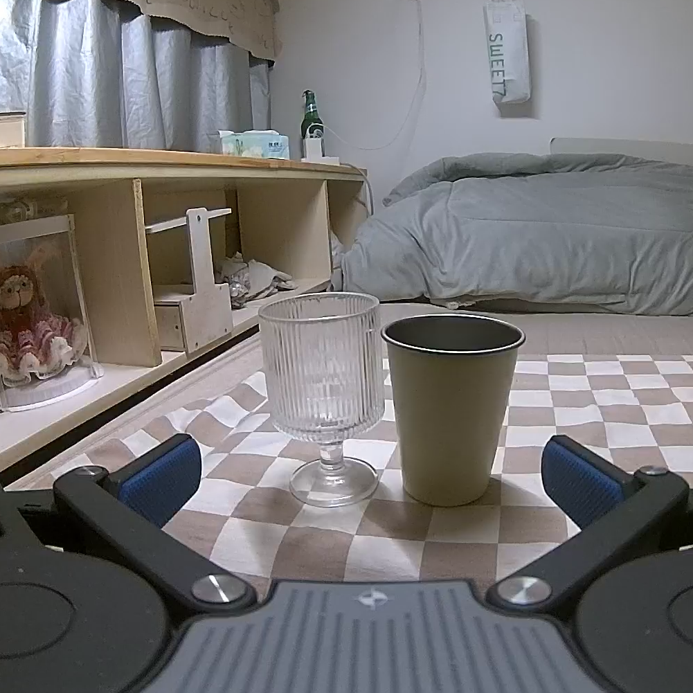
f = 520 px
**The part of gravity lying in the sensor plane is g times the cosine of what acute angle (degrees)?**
17°

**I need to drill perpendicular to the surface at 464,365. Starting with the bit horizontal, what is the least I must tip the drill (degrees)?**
8°

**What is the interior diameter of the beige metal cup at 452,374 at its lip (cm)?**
7.2 cm

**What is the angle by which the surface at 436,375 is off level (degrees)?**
83°

